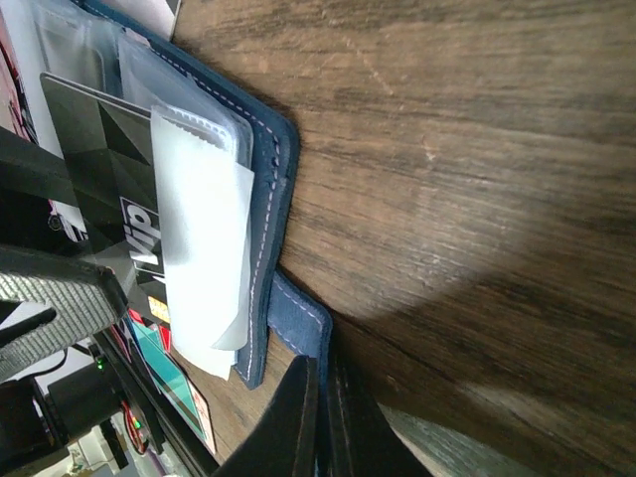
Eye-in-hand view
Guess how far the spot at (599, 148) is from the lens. Roughly 4.2 centimetres.
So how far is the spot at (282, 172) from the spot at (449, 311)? Roughly 4.2 centimetres.
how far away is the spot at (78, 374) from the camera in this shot Roughly 40.9 centimetres.
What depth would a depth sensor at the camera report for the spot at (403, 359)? Roughly 7.8 centimetres.
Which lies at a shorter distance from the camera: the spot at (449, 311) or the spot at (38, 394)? The spot at (449, 311).
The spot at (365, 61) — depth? Roughly 6.0 centimetres.
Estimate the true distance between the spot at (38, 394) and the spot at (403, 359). Roughly 44.7 centimetres.
